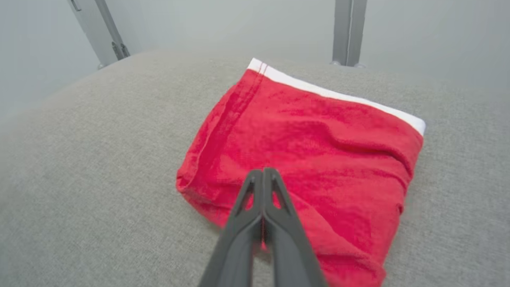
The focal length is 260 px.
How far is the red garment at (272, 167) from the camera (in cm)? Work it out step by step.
Actual span: about 15.5 cm
Edge pixels: (198, 131), (396, 228)
Span in pixels = sqrt((396 - 198)^2 + (228 - 131)^2) = 220 px
Depth = focal length * actual span / span in pixels = 260 * 15.5 / 220 = 18.3 cm
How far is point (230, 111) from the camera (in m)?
0.221
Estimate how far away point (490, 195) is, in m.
0.192
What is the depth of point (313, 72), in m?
0.385
